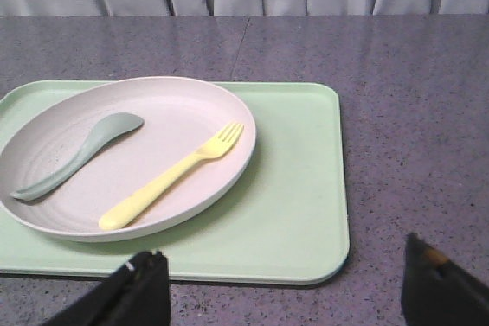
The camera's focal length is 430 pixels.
Forward distance along the approach axis, fingertips to the tray near <275, 230>? [cm]
about 19.9 cm
How far from the tips of my gripper is the spoon near <114, 124>? [cm]
about 35.9 cm
Compute the distance along the gripper's forward axis from the finger tips to the plate near <183, 111>. [cm]
about 35.2 cm
